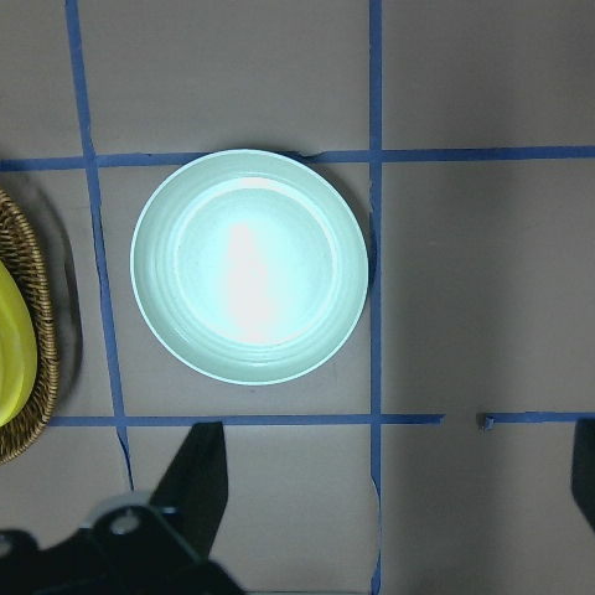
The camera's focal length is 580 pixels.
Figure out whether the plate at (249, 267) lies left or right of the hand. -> Left.
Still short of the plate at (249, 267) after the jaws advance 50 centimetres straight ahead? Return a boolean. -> False
